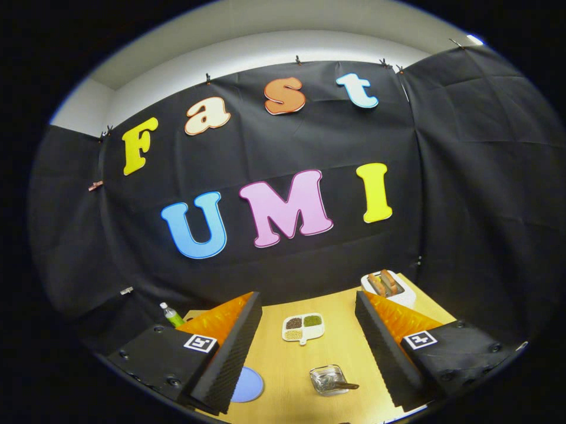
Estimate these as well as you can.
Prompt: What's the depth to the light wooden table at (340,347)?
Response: Close to 43.6 centimeters.

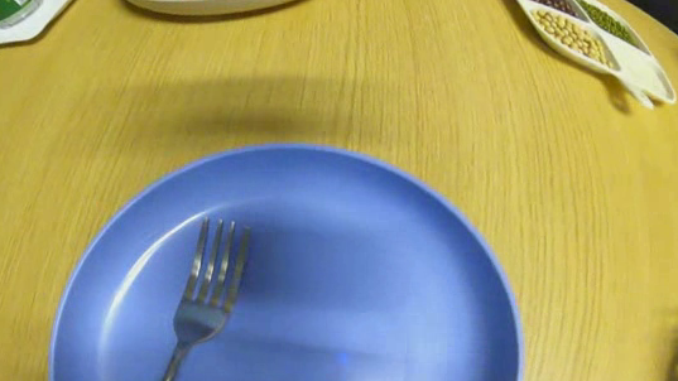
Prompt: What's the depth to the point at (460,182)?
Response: Close to 21.5 centimeters.

